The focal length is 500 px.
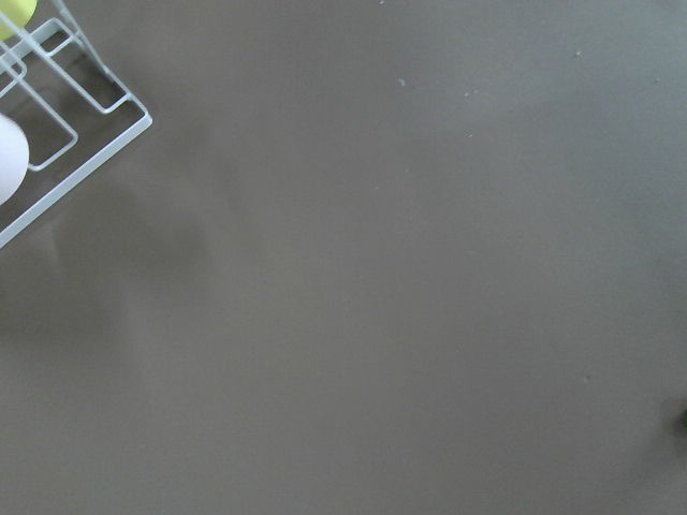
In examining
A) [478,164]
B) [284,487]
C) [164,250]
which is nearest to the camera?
[284,487]

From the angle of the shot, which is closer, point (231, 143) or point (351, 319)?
point (351, 319)

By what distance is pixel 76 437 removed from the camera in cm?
37.0

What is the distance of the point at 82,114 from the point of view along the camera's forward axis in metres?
0.428

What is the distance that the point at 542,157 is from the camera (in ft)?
1.470

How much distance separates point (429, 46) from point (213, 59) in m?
0.200

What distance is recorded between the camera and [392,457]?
0.381 metres

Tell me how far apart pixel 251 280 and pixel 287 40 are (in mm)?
226

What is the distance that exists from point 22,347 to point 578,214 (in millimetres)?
468

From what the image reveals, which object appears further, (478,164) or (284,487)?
(478,164)

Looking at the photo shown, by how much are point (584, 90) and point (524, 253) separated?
17.4 cm

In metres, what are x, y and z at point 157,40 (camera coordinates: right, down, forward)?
(-0.168, -0.199, 0.449)

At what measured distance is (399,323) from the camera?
1.329ft

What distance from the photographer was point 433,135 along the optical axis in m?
0.446

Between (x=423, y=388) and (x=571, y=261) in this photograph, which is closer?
(x=423, y=388)

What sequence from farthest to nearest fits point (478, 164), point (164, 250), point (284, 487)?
point (478, 164), point (164, 250), point (284, 487)

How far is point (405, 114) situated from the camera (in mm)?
449

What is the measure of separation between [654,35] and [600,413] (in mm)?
367

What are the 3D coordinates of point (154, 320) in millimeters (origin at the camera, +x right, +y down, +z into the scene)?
(-150, 47, 394)

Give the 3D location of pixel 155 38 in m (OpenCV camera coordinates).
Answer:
(-0.170, -0.201, 0.450)

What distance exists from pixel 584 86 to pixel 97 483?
1.744ft

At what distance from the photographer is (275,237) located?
0.415 meters

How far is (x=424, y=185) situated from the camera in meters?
0.435
